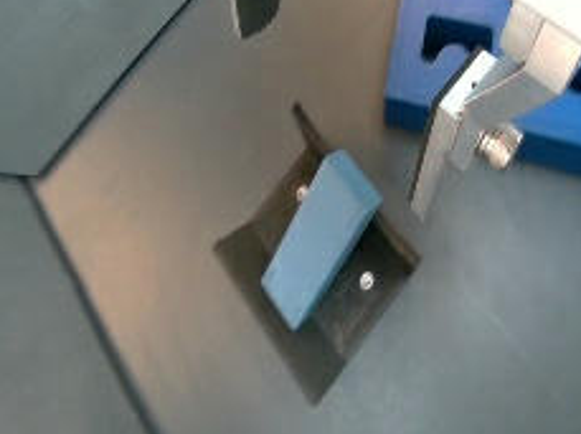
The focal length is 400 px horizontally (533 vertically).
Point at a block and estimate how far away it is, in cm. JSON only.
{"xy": [338, 204], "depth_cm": 26.2}
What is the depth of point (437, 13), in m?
0.311
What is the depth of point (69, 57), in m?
0.376
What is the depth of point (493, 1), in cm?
30.6
